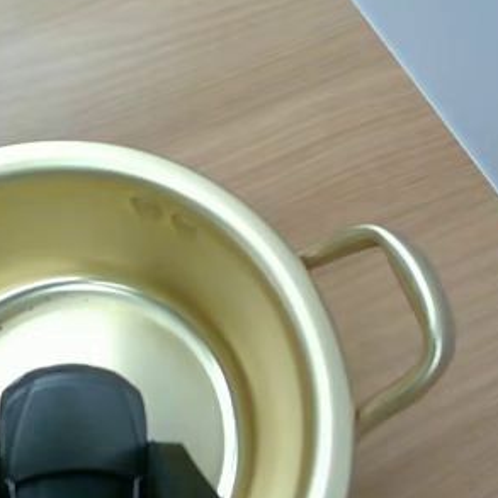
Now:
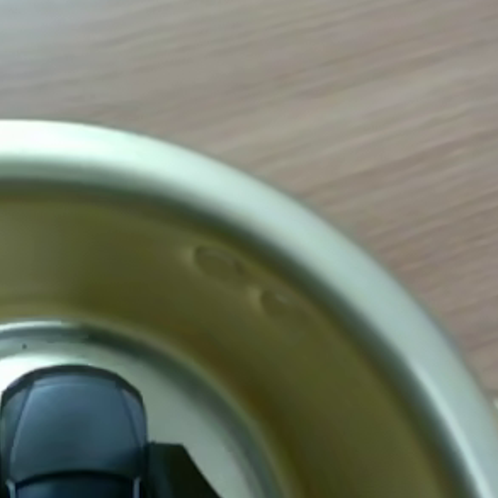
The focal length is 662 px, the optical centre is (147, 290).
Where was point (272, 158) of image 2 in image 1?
[194, 167]
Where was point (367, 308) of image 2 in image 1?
[219, 204]
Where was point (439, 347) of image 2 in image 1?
[258, 218]
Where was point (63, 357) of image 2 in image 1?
[74, 298]
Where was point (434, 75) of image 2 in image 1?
[295, 103]
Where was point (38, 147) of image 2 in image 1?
[45, 151]
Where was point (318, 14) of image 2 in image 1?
[214, 77]
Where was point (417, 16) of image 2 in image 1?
[279, 69]
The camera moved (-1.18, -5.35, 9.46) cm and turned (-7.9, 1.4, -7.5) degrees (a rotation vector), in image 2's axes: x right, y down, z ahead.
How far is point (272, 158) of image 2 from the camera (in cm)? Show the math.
In image 1: (194, 167)
Lens distortion: small
With the camera's turn undone = (194, 167) rotated by (7.9, -1.4, 7.5) degrees = (201, 77)
Disparity in y = 77 - 158 = -81 px
Pixels from centre = 77 - 290 = -213 px
Depth = (focal length × move down - pixels from centre × move ahead) / disparity = (662 × (-5.35) - (-213) × 9.46) / (-81) = (-3541.7 - (-2014.98)) / (-81) = -1526.72 / (-81) = 18.8 cm
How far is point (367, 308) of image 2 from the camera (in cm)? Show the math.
In image 1: (219, 204)
Lens distortion: small
With the camera's turn undone = (219, 204) rotated by (7.9, -1.4, 7.5) degrees = (221, 119)
Disparity in y = 119 - 308 = -189 px
Pixels from centre = 119 - 290 = -171 px
Depth = (focal length × move down - pixels from centre × move ahead) / disparity = (662 × (-5.35) - (-171) × 9.46) / (-189) = (-3541.7 - (-1617.66)) / (-189) = -1924.04 / (-189) = 10.2 cm
